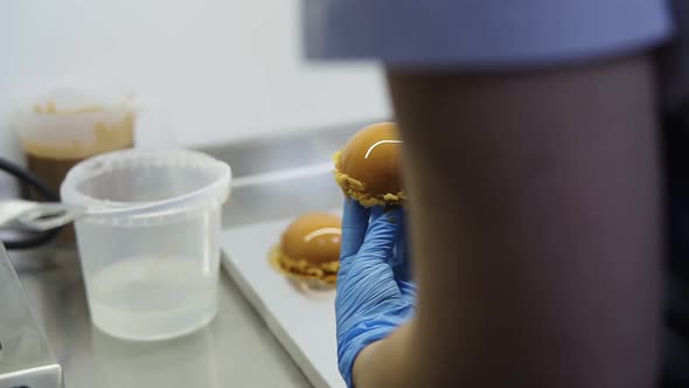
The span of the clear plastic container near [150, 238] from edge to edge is eleven centimetres.
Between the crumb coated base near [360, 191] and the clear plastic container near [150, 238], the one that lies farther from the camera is the clear plastic container.
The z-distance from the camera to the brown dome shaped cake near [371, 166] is seventy-nine centimetres.
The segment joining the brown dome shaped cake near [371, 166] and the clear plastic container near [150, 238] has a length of twenty-one centimetres.
